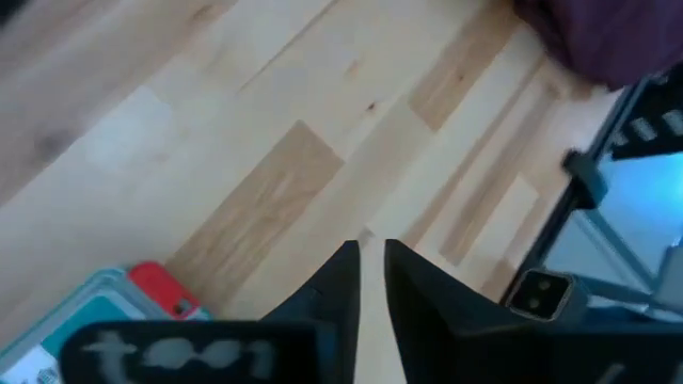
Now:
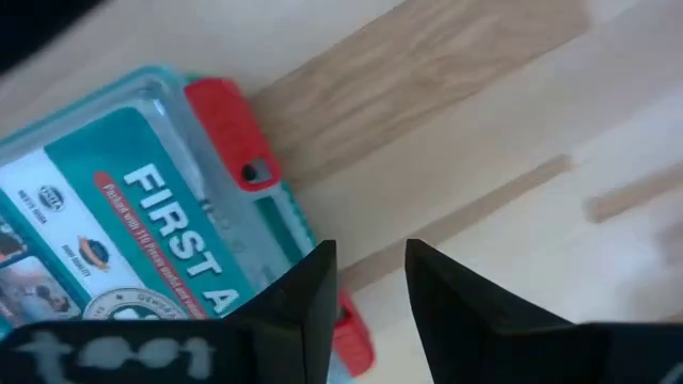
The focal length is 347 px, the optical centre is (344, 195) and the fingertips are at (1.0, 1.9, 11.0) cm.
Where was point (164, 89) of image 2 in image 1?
[114, 279]
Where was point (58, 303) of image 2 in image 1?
out of view
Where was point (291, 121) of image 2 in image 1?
[196, 270]
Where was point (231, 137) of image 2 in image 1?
[163, 292]
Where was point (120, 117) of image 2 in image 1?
[93, 304]
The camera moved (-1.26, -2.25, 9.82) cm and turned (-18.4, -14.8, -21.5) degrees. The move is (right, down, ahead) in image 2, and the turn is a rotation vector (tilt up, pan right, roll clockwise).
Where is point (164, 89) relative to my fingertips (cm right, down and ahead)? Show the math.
In image 1: (114, 279)
Lens distortion: small
Corrected for the turn = (114, 279) rotated by (18.4, 14.8, 21.5) degrees = (230, 100)
Shift in x = 230 - 164 = 66 px
Pixels from centre = 230 - 344 = -114 px
Depth = (focal length * move right - pixels from centre * move ahead) / shift = (347 * (-1.26) - (-114) * 9.82) / 66 = (-437.22 - (-1119.48)) / 66 = 682.26 / 66 = 10.3 cm
Right of the camera = (x - centre x) * depth / focal length = (164 - 344) * 10.3 / 347 = -5.3 cm
Down from the camera = (y - centre y) * depth / focal length = (89 - 195) * 10.3 / 347 = -3.1 cm
Offset = (right, down, depth) - fingertips = (-5.3, -3.1, 10.3) - (1.0, 1.9, 11.0) = (-6.3, -5.0, -0.7) cm
Between the fingers? no
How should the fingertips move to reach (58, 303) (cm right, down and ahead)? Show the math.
In image 1: out of view, so can't triangulate
Depth by eye ~ 11.8 cm
Right of the camera ~ -9.9 cm
Down from the camera ~ 3.7 cm
Offset = (right, down, depth) - fingertips = (-9.9, 3.7, 11.8) - (1.0, 1.9, 11.0) = (-10.9, 1.8, 0.8) cm
Between the fingers? no
